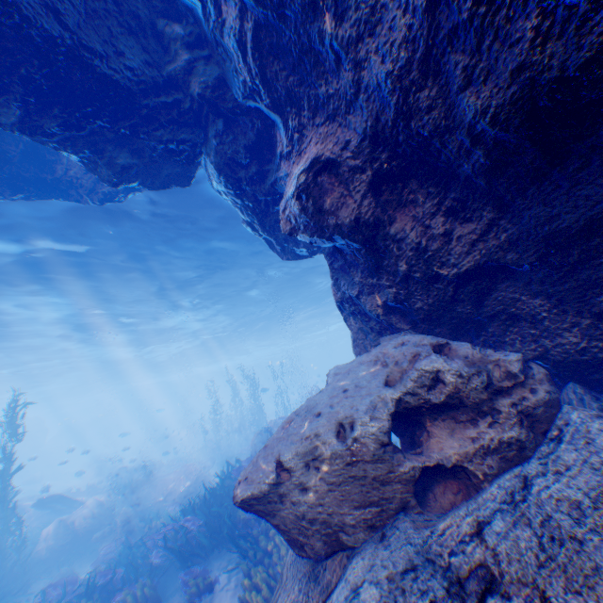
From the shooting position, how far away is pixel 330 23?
126 inches

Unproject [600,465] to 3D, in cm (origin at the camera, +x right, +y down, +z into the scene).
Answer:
(264, 145, 266)

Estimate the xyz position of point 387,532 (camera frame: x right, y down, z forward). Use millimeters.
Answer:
(919, 2466, 3215)

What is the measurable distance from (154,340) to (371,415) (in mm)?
31350

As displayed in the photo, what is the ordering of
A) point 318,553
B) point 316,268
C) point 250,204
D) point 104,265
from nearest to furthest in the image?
point 318,553 < point 250,204 < point 104,265 < point 316,268

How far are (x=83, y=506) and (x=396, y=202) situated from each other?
2231cm

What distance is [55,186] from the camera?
7988 millimetres

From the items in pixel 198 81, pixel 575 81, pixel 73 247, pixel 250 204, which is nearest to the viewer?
pixel 575 81

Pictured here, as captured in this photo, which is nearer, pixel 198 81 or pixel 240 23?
pixel 240 23

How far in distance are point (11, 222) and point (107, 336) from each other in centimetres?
1744

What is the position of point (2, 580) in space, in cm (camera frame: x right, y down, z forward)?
(-1232, 1151, 1242)

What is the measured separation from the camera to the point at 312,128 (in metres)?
4.24

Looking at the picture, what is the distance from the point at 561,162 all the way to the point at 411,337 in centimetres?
253

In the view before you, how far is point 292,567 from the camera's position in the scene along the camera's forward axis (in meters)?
3.96

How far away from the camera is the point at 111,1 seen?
13.5ft

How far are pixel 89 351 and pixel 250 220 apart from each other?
29.7 meters

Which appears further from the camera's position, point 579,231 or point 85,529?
point 85,529

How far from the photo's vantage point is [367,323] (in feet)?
18.6

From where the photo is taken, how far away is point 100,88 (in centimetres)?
442

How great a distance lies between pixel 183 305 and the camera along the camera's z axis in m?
22.7

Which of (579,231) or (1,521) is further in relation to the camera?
(1,521)

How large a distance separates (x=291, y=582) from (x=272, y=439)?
165cm

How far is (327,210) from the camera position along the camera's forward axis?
4145mm
